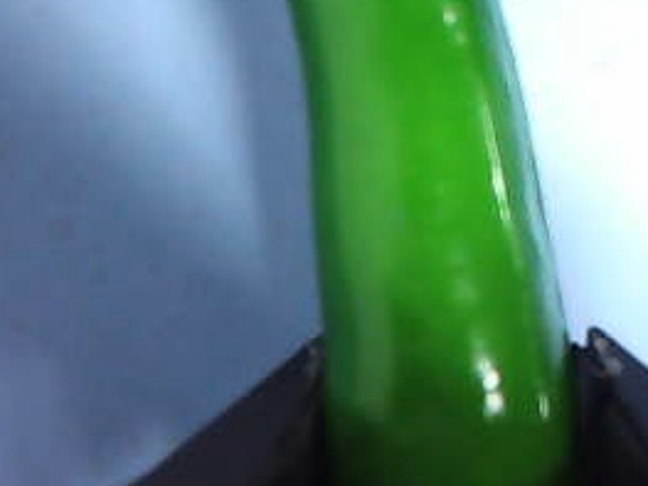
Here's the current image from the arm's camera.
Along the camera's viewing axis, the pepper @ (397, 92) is 0.119 m out.
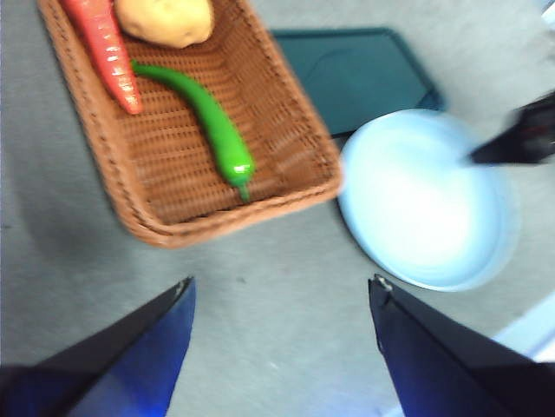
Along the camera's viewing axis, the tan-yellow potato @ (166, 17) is 0.365 m out.
